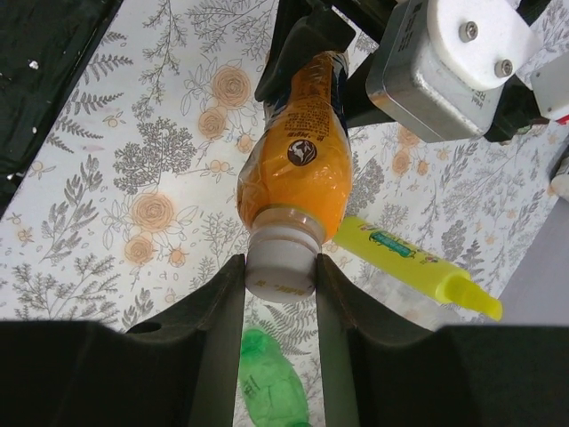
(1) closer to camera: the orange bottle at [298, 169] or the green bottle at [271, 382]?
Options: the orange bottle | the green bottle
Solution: the orange bottle
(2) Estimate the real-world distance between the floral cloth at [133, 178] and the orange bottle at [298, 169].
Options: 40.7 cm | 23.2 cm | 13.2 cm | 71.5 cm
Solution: 23.2 cm
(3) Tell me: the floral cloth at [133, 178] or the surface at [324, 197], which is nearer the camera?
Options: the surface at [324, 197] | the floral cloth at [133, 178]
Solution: the surface at [324, 197]
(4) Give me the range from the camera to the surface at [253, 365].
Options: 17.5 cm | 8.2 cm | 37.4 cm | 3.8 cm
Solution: 37.4 cm
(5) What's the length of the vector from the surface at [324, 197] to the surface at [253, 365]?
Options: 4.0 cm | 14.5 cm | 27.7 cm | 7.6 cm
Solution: 27.7 cm
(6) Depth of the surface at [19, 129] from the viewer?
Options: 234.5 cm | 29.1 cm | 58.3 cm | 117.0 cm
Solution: 29.1 cm
